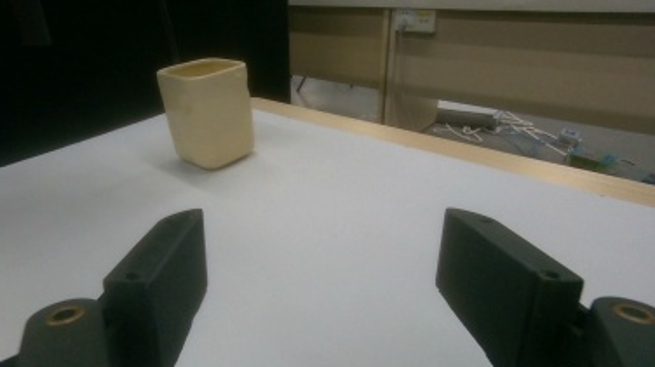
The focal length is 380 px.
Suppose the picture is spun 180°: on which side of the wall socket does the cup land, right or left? right
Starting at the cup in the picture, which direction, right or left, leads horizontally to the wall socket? right
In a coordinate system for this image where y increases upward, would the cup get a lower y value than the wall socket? yes
